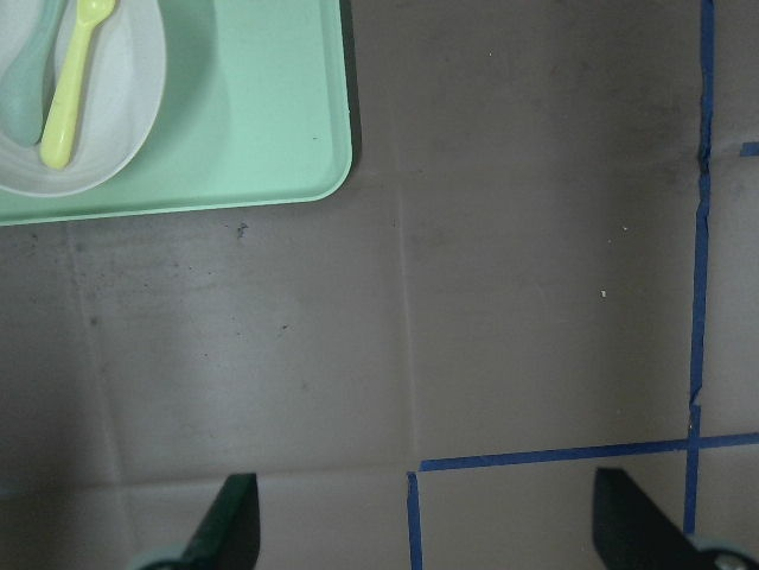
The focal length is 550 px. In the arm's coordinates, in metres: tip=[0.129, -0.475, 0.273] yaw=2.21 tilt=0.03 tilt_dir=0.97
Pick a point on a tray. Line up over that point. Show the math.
Tray: at (252, 131)
Where the gripper would land: (395, 310)
Gap right in the picture ≈ -0.103 m
Gap up in the picture ≈ 0.139 m
Picture right, in the arm's axes = (cos(yaw), sin(yaw)) = (cos(2.21), sin(2.21)) = (-0.597, 0.803)
Picture up, in the arm's axes = (-sin(yaw), cos(yaw)) = (-0.803, -0.597)
Move = gap right × picture right + gap up × picture up = -0.103 × (-0.597, 0.803) + 0.139 × (-0.803, -0.597) = (-0.050, -0.166) m
Target = tip + move = (0.129, -0.475) + (-0.050, -0.166) = (0.079, -0.641) m
Length of the move = √((-0.050)² + (-0.166)²) = 0.173 m
Lined up before the move (within 0.02 m)? 0.173 ≥ 0.02, so no
